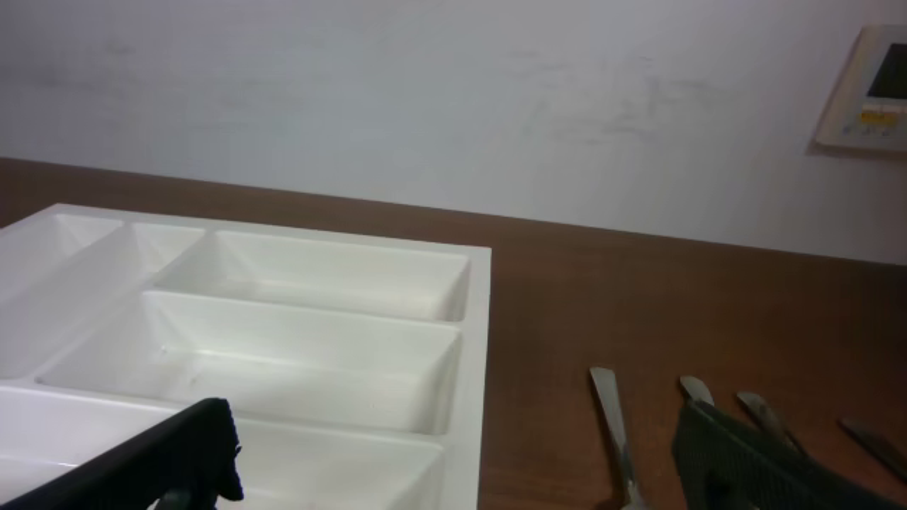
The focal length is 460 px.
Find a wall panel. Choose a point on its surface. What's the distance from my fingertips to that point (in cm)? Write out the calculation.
Where the fingertips would meet: at (448, 422), depth ≈ 9.5 cm
Wall panel: at (866, 87), depth ≈ 48.7 cm
Ahead = object depth - fingertip depth = 48.7 - 9.5 = 39.2 cm
Right of the fingertips ≈ 44.6 cm
Down from the fingertips ≈ -21.2 cm
Straight-line distance = sqrt(ahead^2 + right^2 + down^2) = sqrt(39.2^2 + 44.6^2 + (-21.2)^2) = 63.0 cm
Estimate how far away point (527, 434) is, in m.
0.307
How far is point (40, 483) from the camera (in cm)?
25.1
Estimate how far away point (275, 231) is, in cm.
43.7
